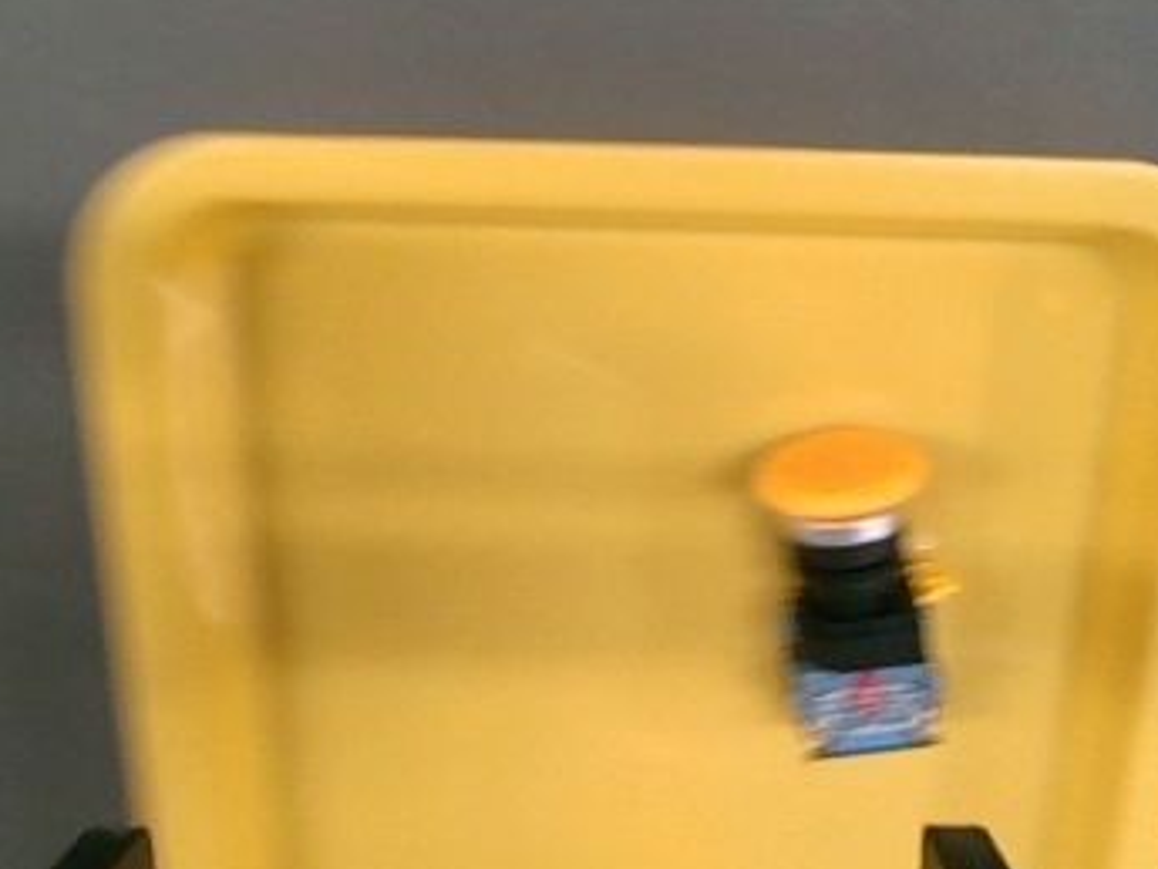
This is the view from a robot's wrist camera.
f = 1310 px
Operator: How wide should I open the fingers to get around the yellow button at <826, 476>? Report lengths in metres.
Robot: 0.041
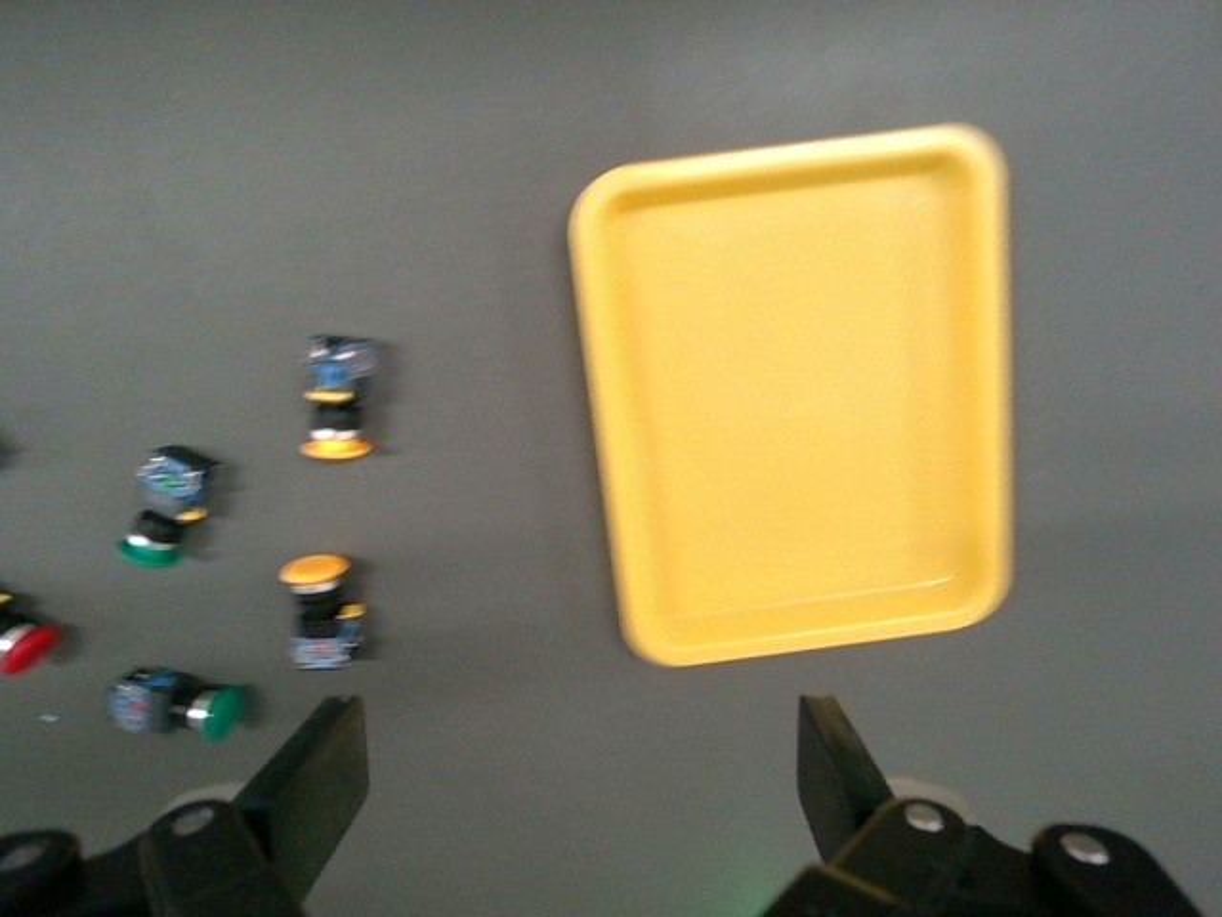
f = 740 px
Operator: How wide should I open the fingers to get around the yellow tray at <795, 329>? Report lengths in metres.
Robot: 0.271
